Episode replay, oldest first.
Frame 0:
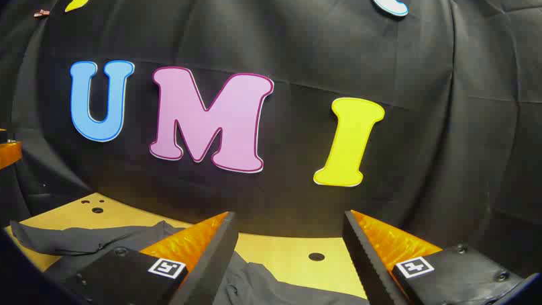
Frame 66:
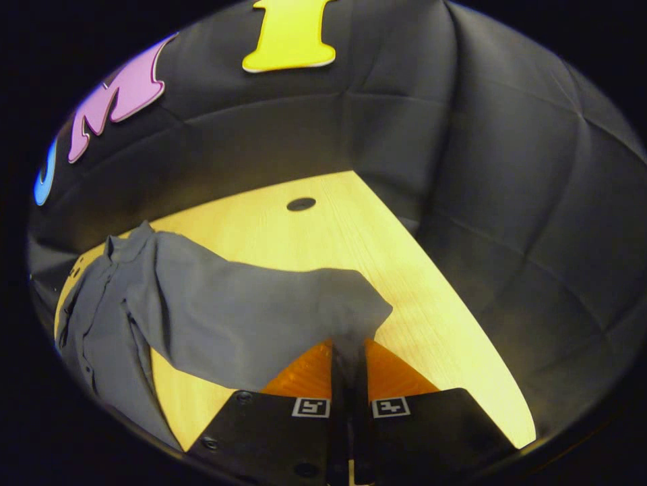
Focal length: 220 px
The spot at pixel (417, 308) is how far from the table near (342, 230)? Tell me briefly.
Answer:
~156 millimetres
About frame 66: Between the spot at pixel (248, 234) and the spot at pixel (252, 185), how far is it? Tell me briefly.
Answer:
I get 204 millimetres.
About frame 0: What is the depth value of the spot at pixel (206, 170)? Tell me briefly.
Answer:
It's 646 millimetres away.
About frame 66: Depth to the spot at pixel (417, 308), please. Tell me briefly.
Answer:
Maybe 174 millimetres.
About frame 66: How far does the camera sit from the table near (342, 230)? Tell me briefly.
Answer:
It's about 290 millimetres away.
